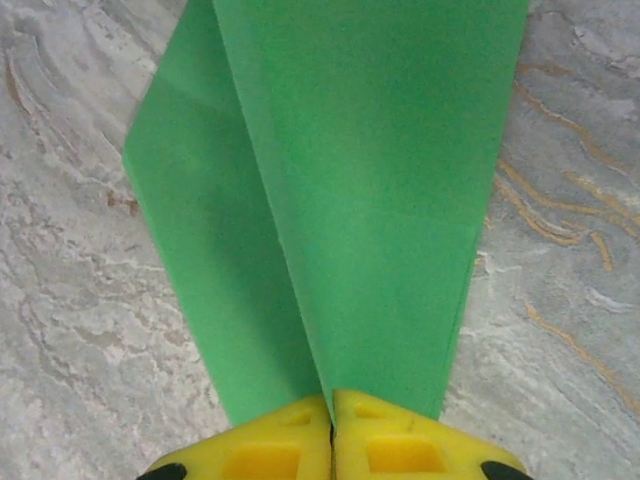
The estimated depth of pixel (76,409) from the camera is 4.3 in.
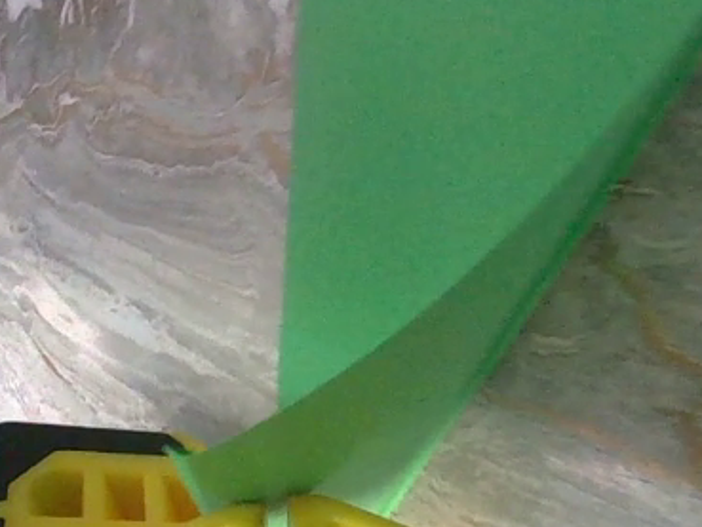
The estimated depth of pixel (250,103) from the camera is 5.6 in.
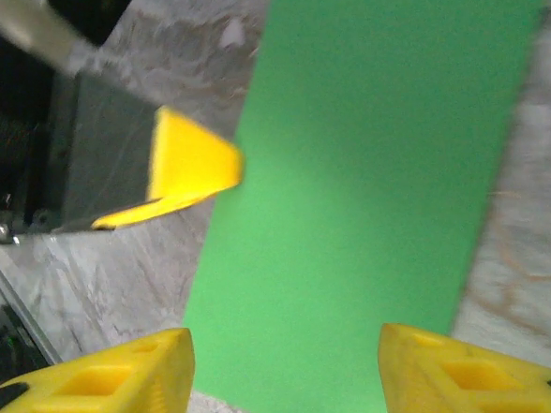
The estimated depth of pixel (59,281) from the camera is 14.5 in.
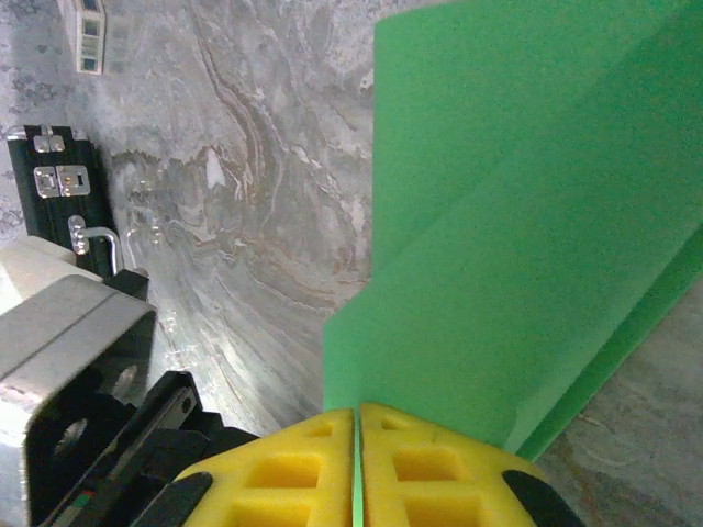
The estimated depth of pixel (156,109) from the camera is 9.9 in.
